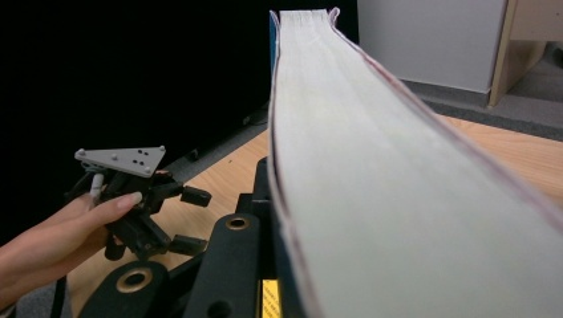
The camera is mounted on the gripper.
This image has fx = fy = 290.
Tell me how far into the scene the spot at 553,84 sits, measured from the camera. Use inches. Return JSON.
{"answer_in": 54.6}
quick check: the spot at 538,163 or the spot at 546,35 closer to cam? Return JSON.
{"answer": "spot at 538,163"}
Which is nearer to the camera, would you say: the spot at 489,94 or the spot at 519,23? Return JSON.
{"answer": "spot at 519,23"}
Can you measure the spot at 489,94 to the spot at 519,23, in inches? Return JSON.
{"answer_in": 12.6}
